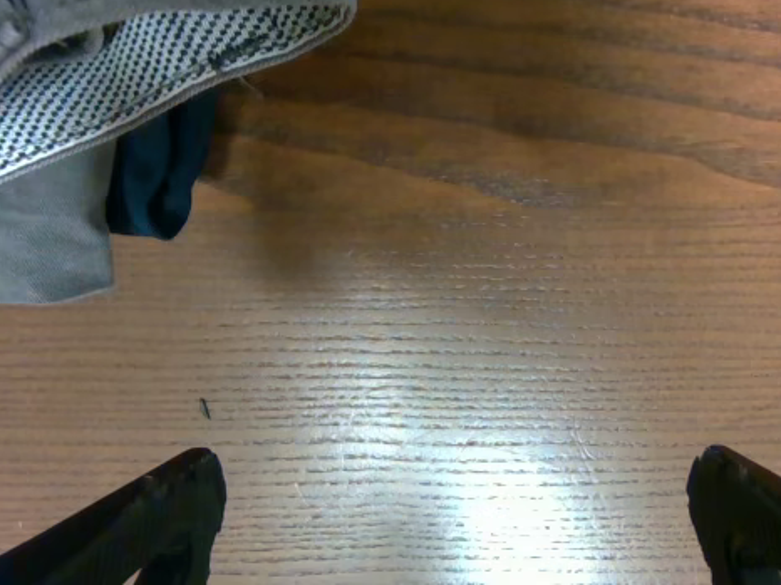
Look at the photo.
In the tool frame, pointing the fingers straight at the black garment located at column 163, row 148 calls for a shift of 6 centimetres left and 5 centimetres up.
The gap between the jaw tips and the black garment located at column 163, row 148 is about 9 centimetres.
